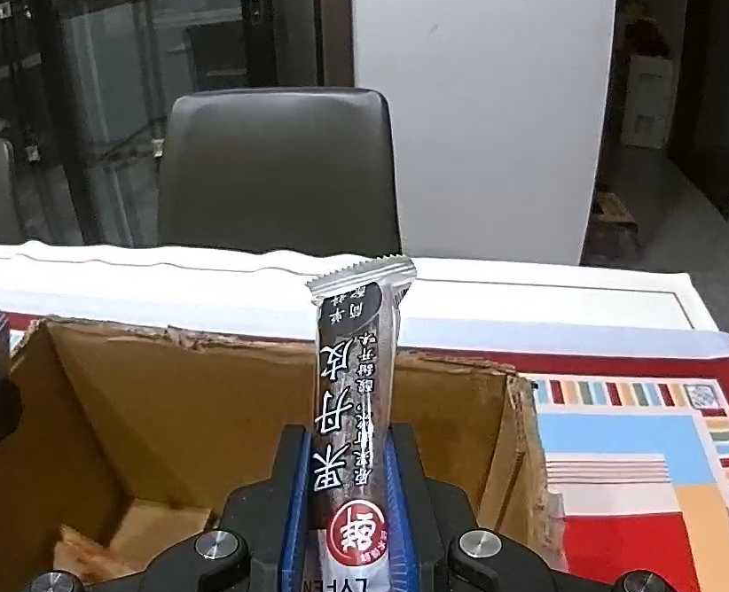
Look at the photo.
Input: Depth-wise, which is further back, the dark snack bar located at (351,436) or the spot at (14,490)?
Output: The spot at (14,490).
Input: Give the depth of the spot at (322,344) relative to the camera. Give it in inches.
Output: Roughly 5.1 inches.
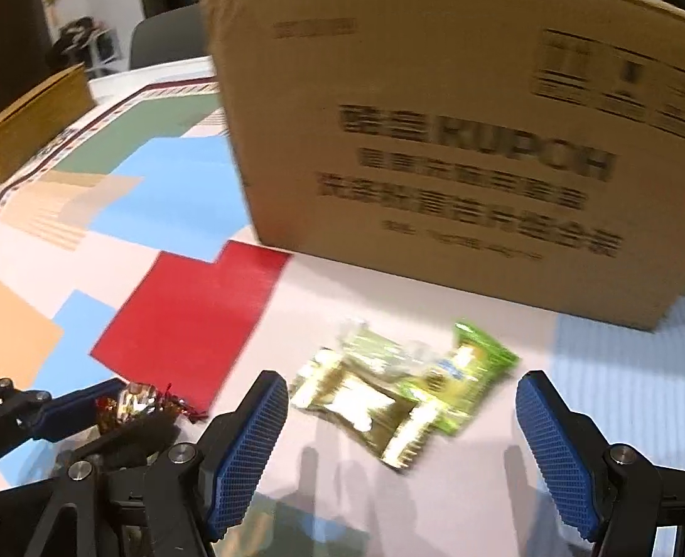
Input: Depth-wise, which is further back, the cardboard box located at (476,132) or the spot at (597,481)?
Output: The cardboard box located at (476,132).
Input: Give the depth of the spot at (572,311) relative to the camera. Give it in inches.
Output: Roughly 6.4 inches.
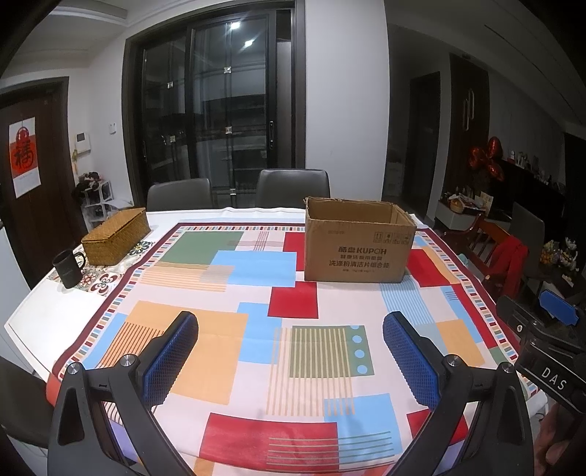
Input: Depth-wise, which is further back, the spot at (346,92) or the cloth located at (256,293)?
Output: The spot at (346,92).
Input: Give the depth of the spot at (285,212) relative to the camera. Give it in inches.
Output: Roughly 33.9 inches.
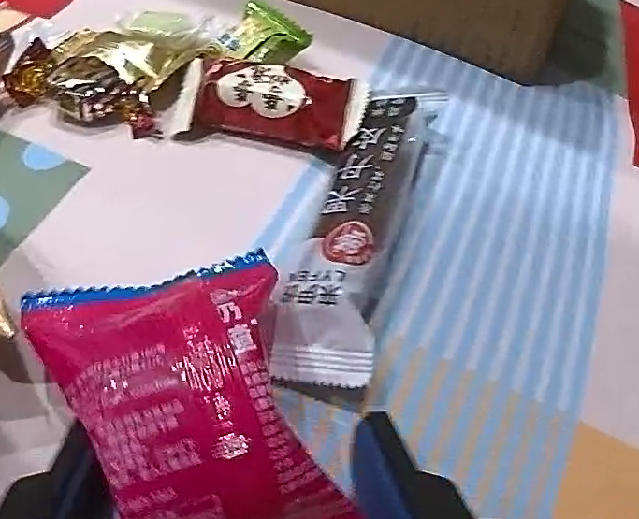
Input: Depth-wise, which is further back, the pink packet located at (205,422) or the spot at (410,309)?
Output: The spot at (410,309).
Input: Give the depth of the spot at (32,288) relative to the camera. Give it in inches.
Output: Roughly 5.5 inches.
